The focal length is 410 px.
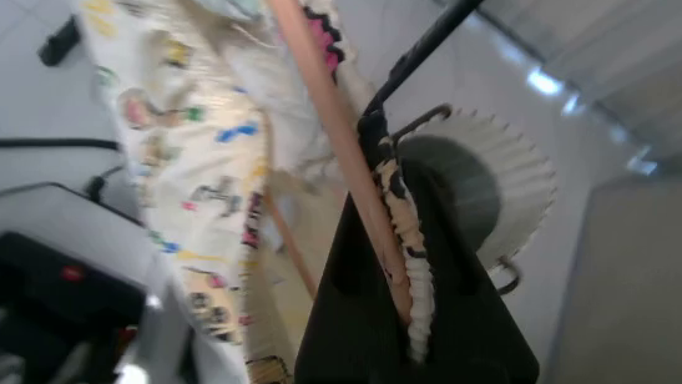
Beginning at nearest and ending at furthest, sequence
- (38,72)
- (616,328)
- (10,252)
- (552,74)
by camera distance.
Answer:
1. (10,252)
2. (38,72)
3. (616,328)
4. (552,74)

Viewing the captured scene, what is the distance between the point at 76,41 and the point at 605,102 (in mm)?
1748

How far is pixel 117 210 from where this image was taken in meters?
0.965

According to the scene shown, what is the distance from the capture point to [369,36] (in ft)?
4.164

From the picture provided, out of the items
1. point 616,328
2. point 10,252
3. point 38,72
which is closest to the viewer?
point 10,252

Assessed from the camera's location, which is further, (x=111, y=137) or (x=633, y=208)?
(x=633, y=208)

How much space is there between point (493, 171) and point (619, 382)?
69.0 centimetres

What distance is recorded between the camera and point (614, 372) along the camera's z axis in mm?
1085

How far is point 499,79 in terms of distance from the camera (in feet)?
4.597

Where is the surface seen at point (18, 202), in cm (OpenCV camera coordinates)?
(-71.8, 2.3, 90.6)

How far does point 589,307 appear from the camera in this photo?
123.5 centimetres

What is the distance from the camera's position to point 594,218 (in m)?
1.403

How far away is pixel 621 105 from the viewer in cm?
146.4

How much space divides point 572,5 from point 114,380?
154.6cm

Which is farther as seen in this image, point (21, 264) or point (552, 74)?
point (552, 74)

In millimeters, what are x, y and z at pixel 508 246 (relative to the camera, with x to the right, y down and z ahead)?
(341, 110, 811)

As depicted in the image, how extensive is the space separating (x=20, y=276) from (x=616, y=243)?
1.556 metres

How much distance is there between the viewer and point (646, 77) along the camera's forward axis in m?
1.279

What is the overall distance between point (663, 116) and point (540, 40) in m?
0.545

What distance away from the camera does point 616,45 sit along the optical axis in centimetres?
123.8

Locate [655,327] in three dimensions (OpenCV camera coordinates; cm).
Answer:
(84.9, 36.6, 105.5)

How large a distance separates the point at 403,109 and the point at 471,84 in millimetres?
292

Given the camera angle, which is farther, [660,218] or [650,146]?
[650,146]
